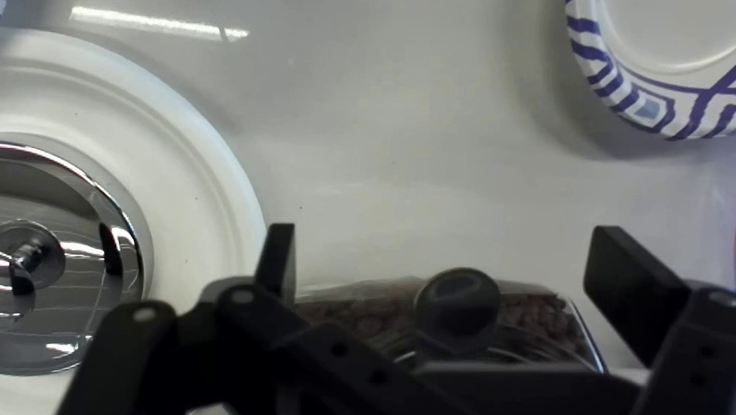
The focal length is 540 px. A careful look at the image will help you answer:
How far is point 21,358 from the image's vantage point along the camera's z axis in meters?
0.283

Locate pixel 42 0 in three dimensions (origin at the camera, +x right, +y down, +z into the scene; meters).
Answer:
(-0.148, -0.094, 0.237)

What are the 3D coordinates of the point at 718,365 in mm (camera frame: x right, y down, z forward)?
(56, 25, 92)

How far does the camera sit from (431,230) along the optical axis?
0.983 ft

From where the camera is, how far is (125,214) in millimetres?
265

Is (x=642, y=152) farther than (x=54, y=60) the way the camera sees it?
Yes

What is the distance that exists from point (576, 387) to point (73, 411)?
3.19 inches

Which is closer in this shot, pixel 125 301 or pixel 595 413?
pixel 595 413

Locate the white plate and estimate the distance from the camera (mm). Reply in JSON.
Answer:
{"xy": [178, 164], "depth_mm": 267}

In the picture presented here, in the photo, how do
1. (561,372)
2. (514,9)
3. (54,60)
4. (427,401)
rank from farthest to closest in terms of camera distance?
(514,9) → (54,60) → (561,372) → (427,401)

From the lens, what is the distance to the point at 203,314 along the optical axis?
0.382 feet

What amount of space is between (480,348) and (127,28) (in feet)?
0.678

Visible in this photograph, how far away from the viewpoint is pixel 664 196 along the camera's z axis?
307 millimetres

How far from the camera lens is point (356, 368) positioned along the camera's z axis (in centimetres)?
8.8

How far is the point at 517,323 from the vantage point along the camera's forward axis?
221mm

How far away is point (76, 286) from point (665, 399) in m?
0.273

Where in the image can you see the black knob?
[455,305]

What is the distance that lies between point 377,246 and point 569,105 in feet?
0.403

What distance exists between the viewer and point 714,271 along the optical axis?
32.7 cm
